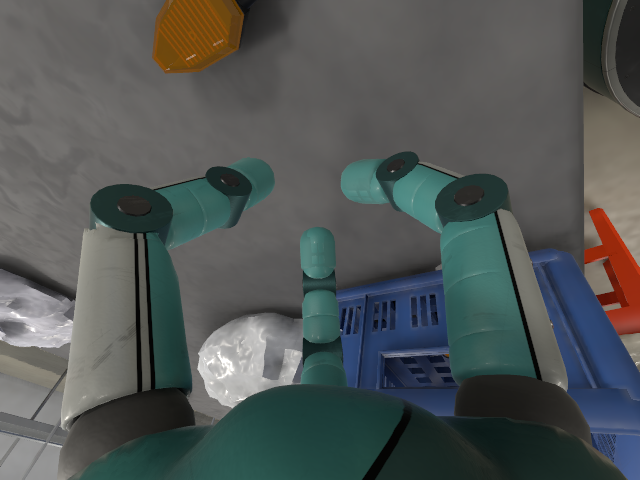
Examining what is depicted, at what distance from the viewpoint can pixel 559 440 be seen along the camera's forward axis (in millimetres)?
39

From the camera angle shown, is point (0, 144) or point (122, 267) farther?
point (0, 144)

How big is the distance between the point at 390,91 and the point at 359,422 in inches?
9.80

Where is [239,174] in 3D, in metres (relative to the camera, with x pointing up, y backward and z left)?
(0.025, -0.109, 0.031)

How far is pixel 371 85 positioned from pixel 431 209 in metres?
0.180

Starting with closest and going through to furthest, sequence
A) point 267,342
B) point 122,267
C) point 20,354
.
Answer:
point 122,267 → point 267,342 → point 20,354

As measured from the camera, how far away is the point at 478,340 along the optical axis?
5.4 cm

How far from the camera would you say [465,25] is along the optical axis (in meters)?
0.194

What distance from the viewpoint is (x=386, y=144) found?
260mm

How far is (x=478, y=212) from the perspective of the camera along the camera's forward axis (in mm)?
73

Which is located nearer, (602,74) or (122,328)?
(122,328)

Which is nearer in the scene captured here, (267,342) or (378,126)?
(378,126)

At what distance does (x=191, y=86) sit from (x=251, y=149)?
0.230 ft

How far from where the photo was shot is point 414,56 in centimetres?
21.0

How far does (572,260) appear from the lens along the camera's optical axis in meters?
0.274

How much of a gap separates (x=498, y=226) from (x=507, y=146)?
0.232m

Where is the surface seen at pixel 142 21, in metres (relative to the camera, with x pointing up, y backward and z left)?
(0.164, -0.214, 0.133)

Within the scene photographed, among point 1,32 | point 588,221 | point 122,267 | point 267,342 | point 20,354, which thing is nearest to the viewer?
point 122,267

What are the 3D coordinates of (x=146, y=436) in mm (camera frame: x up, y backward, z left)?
(-29, -43, 26)

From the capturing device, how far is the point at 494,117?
0.233m

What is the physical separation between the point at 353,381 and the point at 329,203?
0.197 m

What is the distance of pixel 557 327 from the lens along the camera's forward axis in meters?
0.247

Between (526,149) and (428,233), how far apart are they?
12.1 cm
